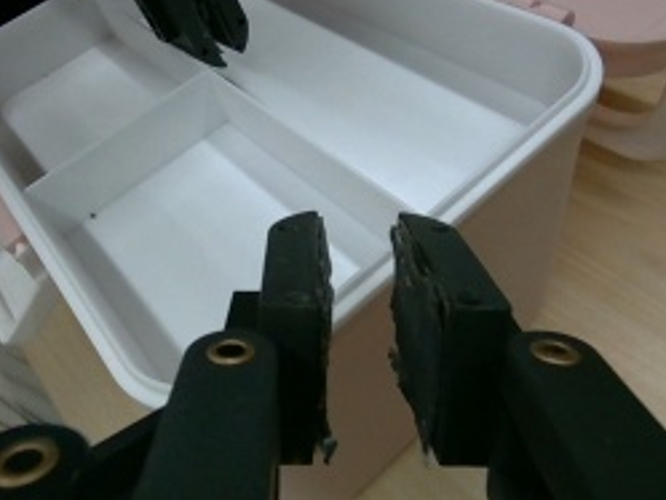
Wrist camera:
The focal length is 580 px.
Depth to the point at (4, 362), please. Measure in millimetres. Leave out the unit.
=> 366
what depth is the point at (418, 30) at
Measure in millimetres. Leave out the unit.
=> 212
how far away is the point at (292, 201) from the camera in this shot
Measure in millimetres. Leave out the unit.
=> 188
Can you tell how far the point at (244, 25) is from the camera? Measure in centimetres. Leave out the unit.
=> 22.3
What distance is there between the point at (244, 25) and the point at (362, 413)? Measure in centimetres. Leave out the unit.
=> 15.1
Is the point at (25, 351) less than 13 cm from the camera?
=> nope
